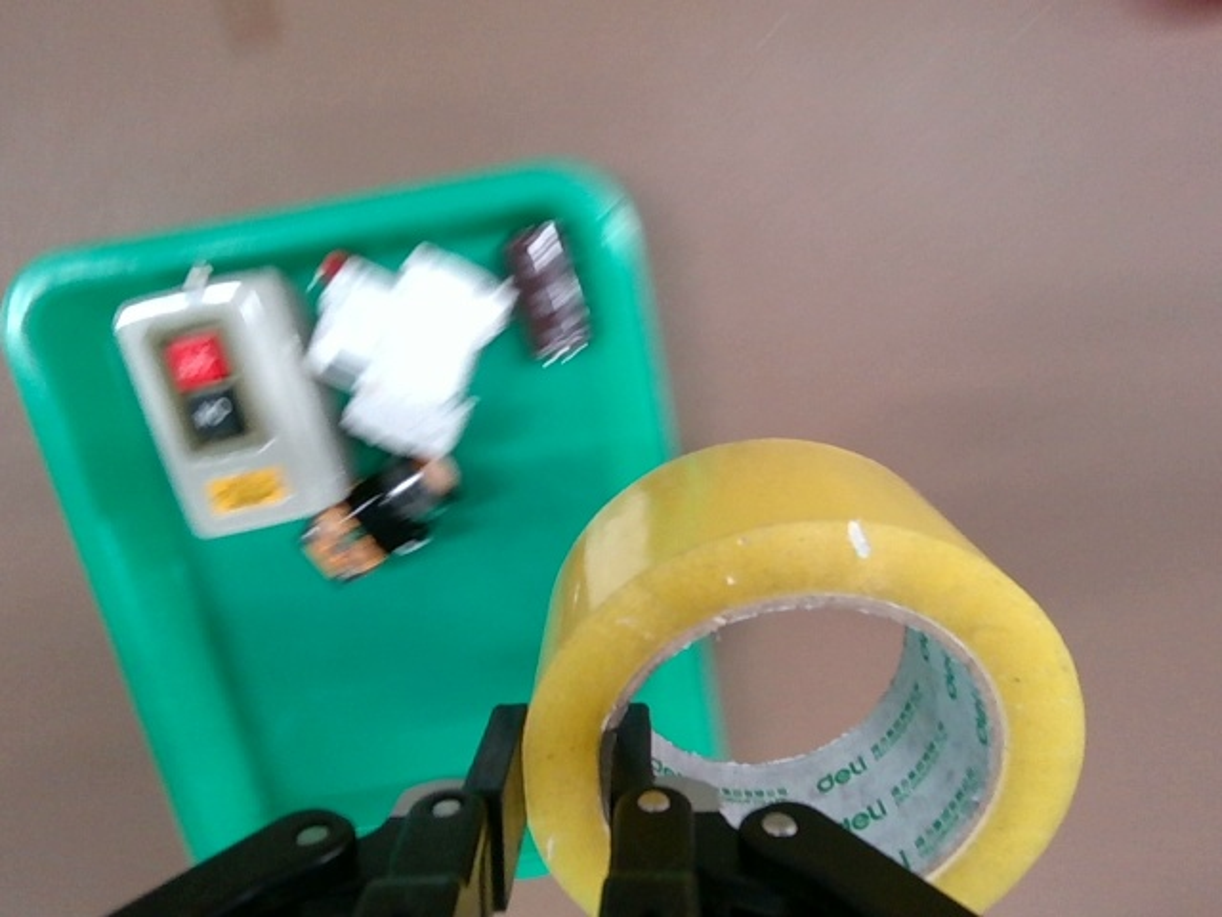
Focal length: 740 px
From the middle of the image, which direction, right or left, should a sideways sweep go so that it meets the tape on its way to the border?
right
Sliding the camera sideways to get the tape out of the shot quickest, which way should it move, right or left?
left
